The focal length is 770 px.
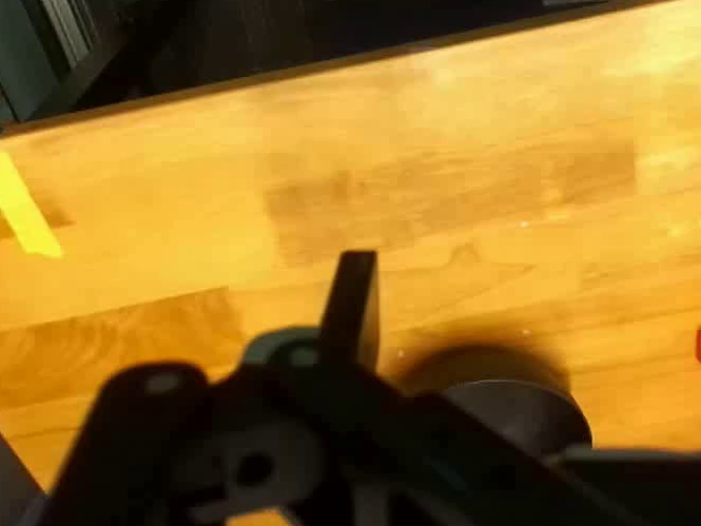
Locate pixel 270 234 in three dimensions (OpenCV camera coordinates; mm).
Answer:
(-57, -21, 582)

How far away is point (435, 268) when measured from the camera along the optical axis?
59.4 cm

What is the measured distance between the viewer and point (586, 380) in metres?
0.657

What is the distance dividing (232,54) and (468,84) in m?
0.896

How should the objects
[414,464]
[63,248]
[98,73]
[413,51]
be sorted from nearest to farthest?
[414,464]
[413,51]
[63,248]
[98,73]

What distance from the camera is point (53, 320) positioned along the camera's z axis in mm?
631

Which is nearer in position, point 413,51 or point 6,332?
point 413,51

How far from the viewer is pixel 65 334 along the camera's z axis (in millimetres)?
637

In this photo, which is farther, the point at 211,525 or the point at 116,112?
the point at 116,112

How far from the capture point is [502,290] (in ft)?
1.981

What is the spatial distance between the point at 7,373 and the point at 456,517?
64.7cm

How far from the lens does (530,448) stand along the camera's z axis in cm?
68.1

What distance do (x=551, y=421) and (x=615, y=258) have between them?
0.519ft

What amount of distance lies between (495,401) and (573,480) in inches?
22.97

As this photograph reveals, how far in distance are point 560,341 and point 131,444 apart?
1.877 feet

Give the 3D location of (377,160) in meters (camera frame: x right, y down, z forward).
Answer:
(0.020, -0.073, 0.546)

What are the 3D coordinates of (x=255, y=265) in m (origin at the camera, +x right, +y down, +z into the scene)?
(-0.070, 0.001, 0.598)

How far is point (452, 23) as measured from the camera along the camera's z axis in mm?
1191

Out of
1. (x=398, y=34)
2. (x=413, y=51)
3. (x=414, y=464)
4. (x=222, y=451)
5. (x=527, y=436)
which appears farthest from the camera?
(x=398, y=34)

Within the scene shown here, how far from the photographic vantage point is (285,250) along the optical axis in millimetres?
590

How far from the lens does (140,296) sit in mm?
616

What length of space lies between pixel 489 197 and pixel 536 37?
12.2 cm

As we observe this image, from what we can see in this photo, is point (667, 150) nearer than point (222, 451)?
No
